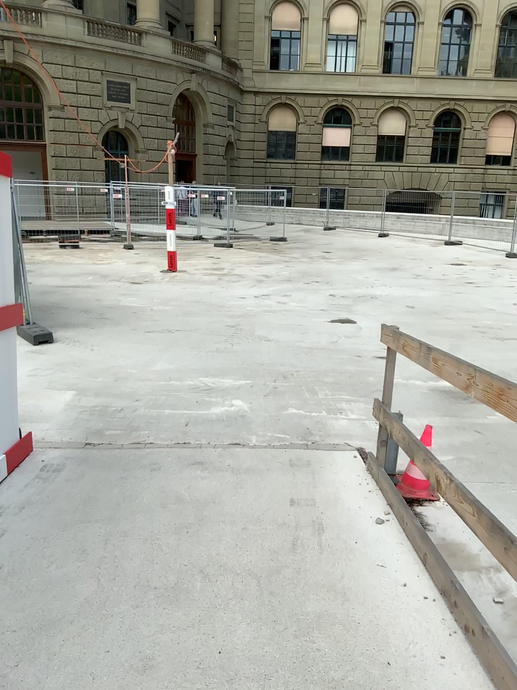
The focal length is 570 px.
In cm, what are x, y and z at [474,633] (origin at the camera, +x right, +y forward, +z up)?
(81, 218, -110)

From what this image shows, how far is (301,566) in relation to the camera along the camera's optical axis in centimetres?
280

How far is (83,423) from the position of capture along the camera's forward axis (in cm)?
483

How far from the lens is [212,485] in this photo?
12.2 ft

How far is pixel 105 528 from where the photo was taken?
10.2 feet

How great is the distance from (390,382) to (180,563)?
68.8 inches

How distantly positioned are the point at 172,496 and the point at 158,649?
1378 millimetres

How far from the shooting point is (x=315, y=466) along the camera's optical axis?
160 inches

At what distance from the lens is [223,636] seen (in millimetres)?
2277

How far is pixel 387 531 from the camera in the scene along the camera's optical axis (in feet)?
10.4

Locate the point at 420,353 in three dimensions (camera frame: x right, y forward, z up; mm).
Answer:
(836, 2990, -53)

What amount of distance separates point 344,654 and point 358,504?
4.40 feet

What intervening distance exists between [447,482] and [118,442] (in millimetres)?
2716

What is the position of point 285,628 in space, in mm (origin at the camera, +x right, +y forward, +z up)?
(105, 2338, -1160)

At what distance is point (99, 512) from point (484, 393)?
87.3 inches

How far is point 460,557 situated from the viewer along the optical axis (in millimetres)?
3330

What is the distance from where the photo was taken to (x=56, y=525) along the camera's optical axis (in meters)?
3.15
